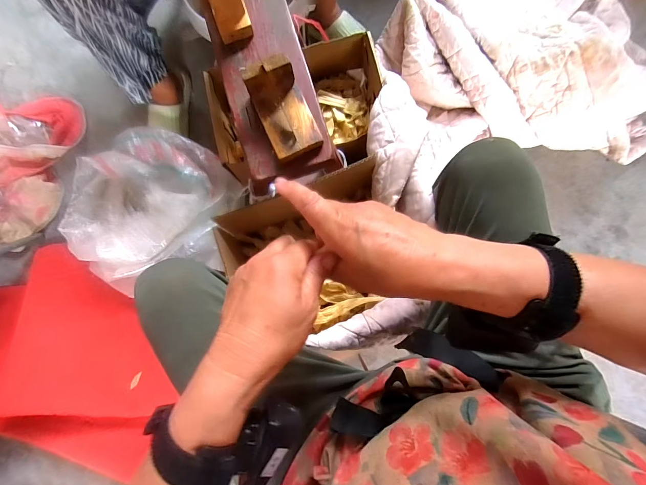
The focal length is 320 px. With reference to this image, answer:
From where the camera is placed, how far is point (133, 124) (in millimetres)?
955

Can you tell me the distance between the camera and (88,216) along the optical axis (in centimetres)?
83.1

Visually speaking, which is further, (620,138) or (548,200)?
(548,200)

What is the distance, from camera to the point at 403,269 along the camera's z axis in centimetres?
22.3

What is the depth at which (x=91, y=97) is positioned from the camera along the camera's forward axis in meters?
0.91

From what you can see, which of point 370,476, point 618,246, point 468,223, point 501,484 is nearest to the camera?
point 501,484

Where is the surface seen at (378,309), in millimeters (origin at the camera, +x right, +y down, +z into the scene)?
(85, 104, 496)

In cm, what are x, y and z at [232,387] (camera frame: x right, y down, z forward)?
(-5.8, 9.3, 20.6)

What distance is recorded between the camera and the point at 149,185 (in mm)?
750

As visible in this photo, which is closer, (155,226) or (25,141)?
(155,226)

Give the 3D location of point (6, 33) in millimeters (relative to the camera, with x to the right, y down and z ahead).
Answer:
(-986, -651, 996)

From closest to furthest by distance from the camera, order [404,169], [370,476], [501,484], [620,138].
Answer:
[501,484] → [370,476] → [404,169] → [620,138]

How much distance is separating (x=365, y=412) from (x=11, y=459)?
3.180 feet

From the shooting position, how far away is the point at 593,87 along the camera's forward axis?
0.62m

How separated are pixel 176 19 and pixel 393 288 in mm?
1080

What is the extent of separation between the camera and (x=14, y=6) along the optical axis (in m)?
1.00

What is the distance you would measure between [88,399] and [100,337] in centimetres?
14.4

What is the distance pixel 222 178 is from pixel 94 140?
16.63 inches

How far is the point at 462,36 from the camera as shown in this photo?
0.67 m

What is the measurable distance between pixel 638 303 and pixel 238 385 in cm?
26.2

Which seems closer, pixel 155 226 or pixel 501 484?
pixel 501 484

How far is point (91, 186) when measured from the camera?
0.85 m

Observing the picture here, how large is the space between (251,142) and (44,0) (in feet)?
1.38
